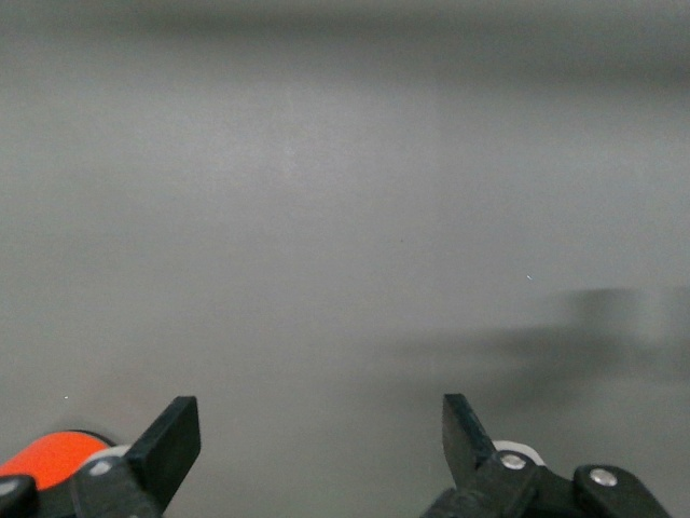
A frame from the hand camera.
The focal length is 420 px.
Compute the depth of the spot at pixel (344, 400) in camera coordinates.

It's 62.8 cm away.

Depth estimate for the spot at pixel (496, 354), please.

I'd estimate 61.3 cm.

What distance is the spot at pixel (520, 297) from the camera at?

60.5 cm, roughly.

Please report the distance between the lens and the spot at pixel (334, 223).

I'd estimate 60.5 cm.

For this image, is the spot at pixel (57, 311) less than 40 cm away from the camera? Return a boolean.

False

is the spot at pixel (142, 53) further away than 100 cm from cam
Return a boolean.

False

